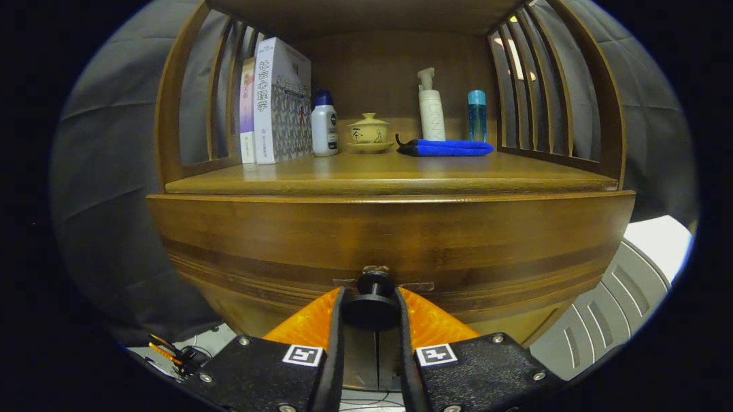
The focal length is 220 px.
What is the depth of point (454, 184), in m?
0.158
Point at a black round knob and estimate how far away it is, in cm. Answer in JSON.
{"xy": [371, 307], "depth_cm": 12.5}
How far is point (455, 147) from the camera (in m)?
0.320
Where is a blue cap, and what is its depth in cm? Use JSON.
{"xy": [322, 98], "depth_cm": 34.8}
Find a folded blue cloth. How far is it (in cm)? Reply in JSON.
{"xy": [448, 147], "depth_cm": 31.5}
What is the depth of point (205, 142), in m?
0.264
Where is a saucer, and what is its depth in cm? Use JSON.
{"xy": [370, 149], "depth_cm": 37.5}
